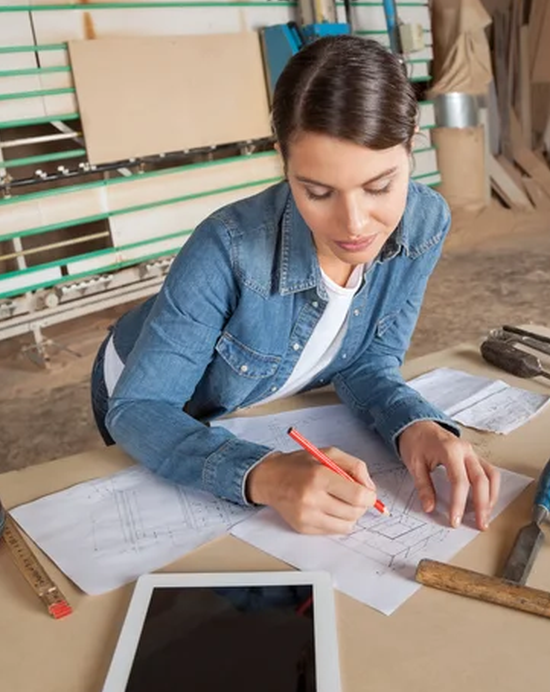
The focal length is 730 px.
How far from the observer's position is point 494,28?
607cm

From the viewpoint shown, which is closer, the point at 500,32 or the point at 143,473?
the point at 143,473

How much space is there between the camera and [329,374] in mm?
1394

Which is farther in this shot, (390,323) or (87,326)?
(87,326)

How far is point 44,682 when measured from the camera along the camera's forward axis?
2.33ft

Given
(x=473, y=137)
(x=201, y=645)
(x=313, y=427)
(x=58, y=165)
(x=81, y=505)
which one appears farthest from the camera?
(x=473, y=137)

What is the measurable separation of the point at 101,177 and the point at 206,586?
3.26 meters

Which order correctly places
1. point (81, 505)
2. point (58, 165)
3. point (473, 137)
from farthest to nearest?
point (473, 137) > point (58, 165) > point (81, 505)

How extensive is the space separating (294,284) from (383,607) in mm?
605

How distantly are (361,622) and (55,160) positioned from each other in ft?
10.9

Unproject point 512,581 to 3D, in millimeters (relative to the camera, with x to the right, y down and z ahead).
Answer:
(263, 261, 792)

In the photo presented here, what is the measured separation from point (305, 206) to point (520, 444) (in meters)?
0.49

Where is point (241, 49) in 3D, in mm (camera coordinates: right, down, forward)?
(-183, -1627, 4119)

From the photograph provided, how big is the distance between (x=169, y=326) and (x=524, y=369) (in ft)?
2.16

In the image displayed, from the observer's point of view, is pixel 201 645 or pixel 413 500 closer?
pixel 201 645

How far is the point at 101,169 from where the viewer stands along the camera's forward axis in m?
3.64

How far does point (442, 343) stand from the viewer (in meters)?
3.56

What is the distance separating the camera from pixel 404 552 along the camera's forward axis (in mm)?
873

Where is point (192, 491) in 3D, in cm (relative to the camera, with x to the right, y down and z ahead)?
(-12, 21, 105)

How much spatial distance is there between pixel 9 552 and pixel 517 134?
607cm

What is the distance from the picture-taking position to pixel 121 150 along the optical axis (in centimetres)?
368

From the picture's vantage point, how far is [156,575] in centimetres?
85

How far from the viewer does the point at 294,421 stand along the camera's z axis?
124 centimetres
